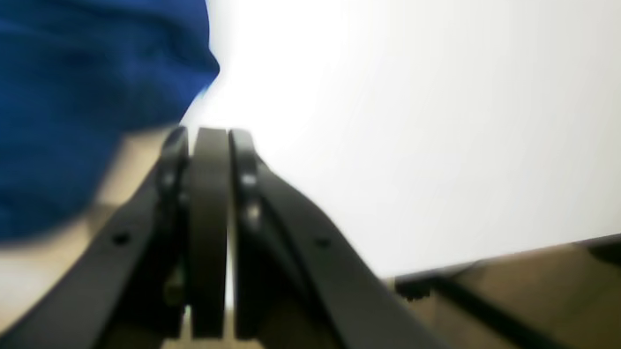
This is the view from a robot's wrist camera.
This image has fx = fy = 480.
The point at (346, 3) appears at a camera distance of 0.249 m.
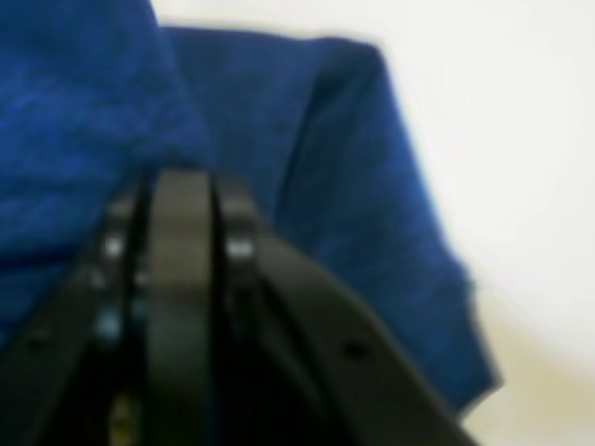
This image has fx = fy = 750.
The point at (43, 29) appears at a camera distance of 0.118 m.
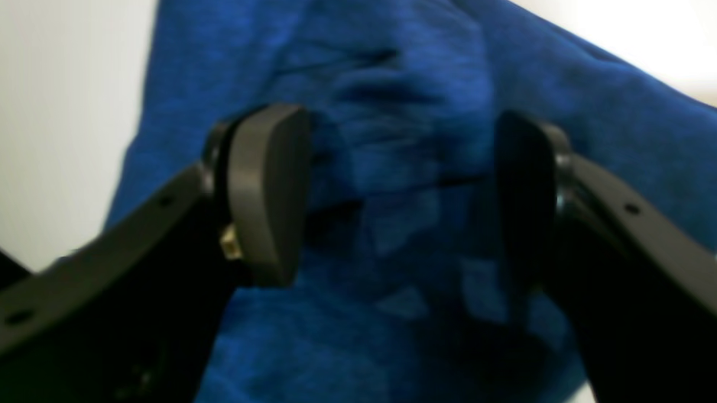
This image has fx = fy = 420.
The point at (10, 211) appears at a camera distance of 0.313 m.
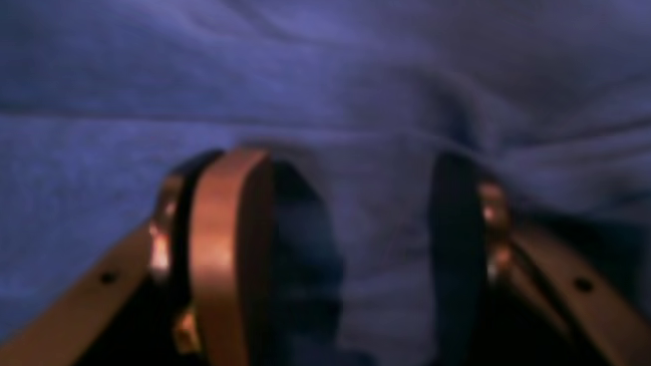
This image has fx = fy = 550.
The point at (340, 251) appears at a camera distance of 0.119 m.
